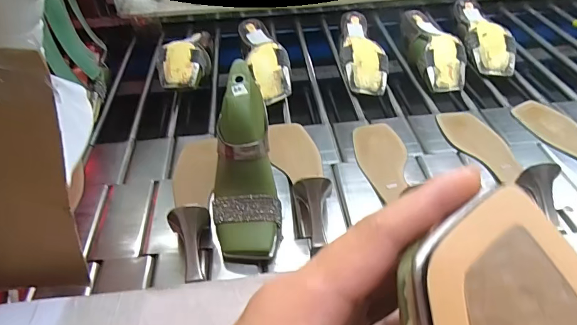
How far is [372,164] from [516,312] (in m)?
0.447

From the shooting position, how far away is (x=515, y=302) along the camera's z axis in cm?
13.3

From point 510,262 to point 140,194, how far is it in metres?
0.496

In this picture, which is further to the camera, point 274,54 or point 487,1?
point 487,1

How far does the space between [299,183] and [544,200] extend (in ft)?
0.971

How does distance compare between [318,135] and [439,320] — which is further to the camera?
[318,135]

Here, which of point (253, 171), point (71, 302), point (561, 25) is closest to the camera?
point (71, 302)

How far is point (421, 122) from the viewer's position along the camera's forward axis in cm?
64.8

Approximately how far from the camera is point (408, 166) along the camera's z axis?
0.571m

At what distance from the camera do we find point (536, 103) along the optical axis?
675 millimetres

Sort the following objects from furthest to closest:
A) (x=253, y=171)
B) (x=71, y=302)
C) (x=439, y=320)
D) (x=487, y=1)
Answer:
(x=487, y=1)
(x=253, y=171)
(x=71, y=302)
(x=439, y=320)

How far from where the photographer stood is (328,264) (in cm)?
13.4

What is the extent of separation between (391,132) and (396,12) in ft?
1.586

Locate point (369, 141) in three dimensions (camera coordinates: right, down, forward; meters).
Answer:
(0.125, -0.032, 0.607)

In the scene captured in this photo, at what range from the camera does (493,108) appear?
2.221ft

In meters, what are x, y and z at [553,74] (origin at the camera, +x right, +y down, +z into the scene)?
(0.514, -0.171, 0.765)

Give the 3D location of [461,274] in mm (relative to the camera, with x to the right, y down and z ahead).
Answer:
(56, 36, 128)

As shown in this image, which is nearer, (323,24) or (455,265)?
(455,265)

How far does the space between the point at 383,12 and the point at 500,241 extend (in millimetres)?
929

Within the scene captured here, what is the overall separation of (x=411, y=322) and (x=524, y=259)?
0.162ft

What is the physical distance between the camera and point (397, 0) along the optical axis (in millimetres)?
966

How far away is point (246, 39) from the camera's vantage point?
782 mm

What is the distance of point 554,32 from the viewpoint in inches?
35.49
